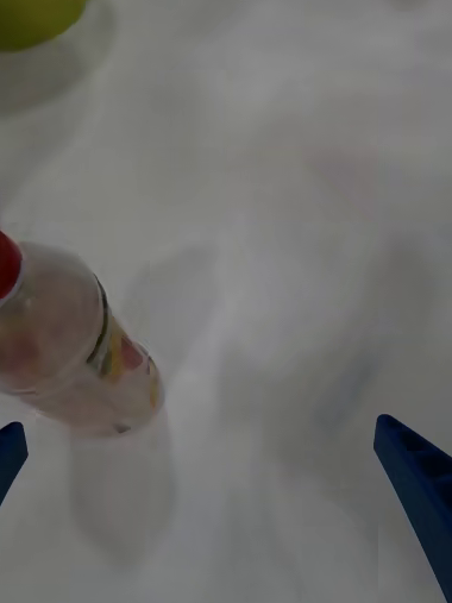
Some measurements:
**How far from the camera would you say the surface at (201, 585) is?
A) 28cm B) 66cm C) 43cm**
A) 28cm

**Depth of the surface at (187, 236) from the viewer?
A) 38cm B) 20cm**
A) 38cm

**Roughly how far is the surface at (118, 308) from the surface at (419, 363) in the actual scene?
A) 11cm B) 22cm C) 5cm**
B) 22cm

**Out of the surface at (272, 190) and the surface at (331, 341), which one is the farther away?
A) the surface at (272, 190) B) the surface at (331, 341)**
A) the surface at (272, 190)

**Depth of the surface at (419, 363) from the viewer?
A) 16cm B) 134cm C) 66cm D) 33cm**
D) 33cm

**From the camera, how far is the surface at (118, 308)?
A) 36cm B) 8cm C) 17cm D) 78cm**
A) 36cm

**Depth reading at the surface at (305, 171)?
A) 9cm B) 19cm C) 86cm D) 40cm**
D) 40cm

